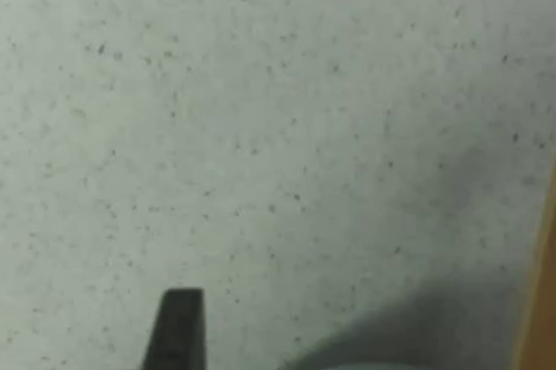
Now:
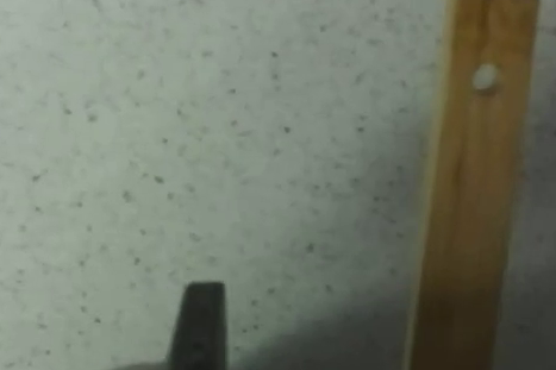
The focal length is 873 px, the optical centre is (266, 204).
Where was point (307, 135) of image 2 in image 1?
[404, 167]
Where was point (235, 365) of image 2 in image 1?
[332, 335]
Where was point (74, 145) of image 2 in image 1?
[239, 170]
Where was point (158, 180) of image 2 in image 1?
[295, 196]
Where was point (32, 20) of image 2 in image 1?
[223, 80]
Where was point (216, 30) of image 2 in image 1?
[349, 92]
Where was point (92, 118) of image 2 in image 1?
[254, 150]
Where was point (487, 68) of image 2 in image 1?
out of view
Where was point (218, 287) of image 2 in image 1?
on the gripper
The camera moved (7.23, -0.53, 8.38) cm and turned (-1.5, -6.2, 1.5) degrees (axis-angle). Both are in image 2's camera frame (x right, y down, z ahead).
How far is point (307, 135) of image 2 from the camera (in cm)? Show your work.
In image 1: (404, 167)
Lens distortion: small
Without the rotation = (404, 167) rotated by (1.5, 6.2, -1.5) degrees = (502, 138)
Shift in x = 502 − 307 = 195 px
Pixels from centre = 502 − 266 = 236 px
Depth = (focal length × move right − pixels from centre × move ahead) / shift = (873 × 7.23 − 236 × 8.38) / 195 = (6311.79 − 1977.68) / 195 = 4334.11 / 195 = 22.2 cm
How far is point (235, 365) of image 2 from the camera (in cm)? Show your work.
In image 1: (332, 335)
Lens distortion: small
Without the rotation = (332, 335) rotated by (1.5, 6.2, -1.5) degrees = (431, 310)
Shift in x = 431 − 235 = 196 px
Pixels from centre = 431 − 266 = 165 px
Depth = (focal length × move right − pixels from centre × move ahead) / shift = (873 × 7.23 − 165 × 8.38) / 196 = (6311.79 − 1382.7) / 196 = 4929.09 / 196 = 25.1 cm
